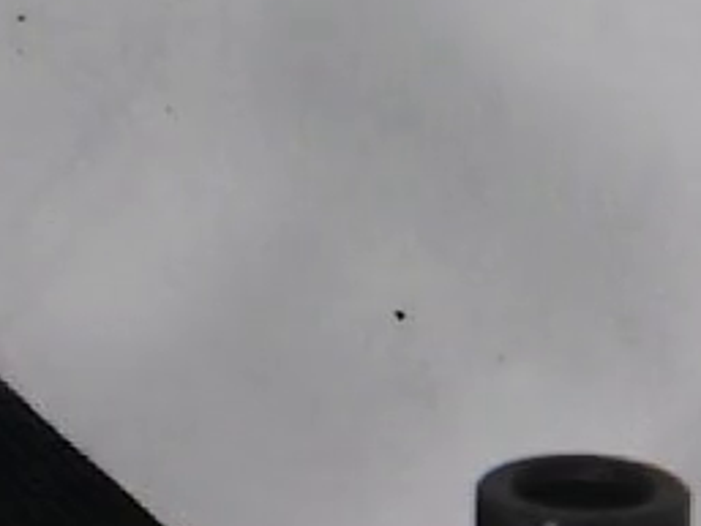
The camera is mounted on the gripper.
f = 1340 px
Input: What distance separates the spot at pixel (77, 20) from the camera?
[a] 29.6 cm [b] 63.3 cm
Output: [a]
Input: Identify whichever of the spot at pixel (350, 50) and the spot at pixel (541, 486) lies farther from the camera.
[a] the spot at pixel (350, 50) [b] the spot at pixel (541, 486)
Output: [a]
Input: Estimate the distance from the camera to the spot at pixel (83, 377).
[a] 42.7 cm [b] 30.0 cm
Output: [b]
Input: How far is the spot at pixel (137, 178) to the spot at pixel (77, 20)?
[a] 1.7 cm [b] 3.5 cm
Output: [b]
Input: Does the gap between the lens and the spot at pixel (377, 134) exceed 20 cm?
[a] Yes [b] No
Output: [a]
